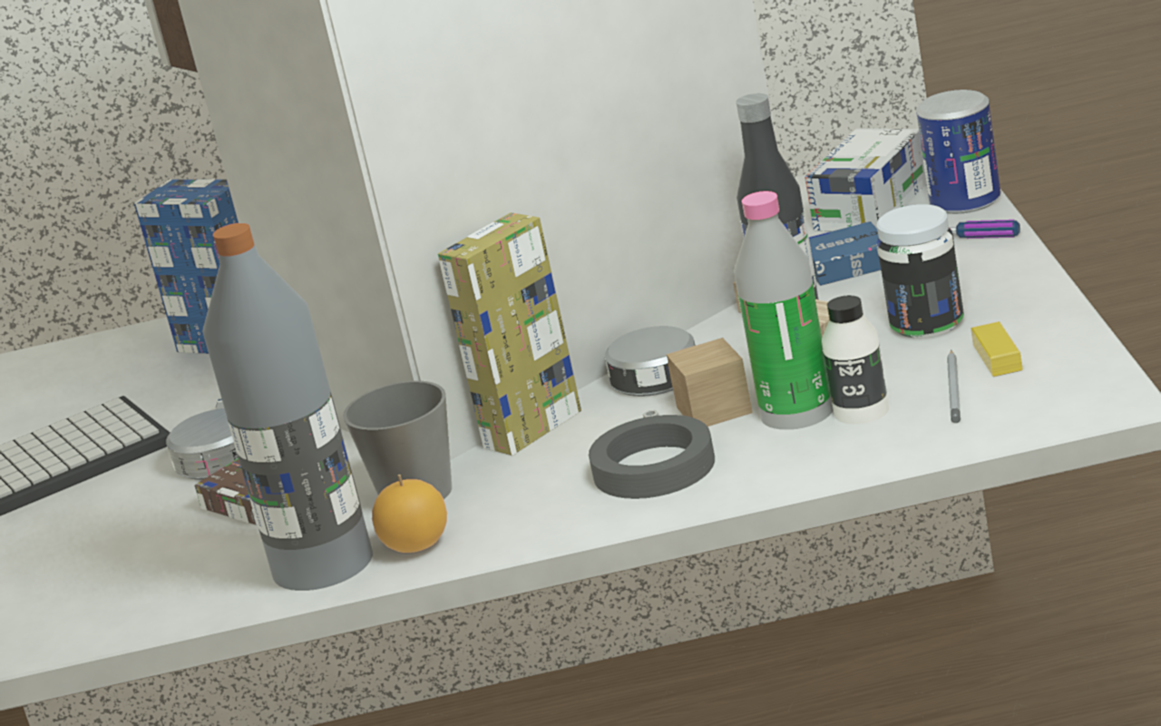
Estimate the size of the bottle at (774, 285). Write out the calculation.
Real span ≈ 21.2 cm
Edge pixels: (758, 192), (799, 427)
Span in the image = √((799 - 758)² + (427 - 192)²) = 239 px
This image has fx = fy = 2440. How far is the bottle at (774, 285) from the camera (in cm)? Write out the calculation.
Distance = focal length · real span / span in the image = 2440 · 21.2 / 239 = 216.4 cm
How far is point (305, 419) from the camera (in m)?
1.986
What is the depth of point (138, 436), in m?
2.355
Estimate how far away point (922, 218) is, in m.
2.229
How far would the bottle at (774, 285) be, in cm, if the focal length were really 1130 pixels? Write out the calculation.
Distance = focal length · real span / span in the image = 1130 · 21.2 / 239 = 100.2 cm
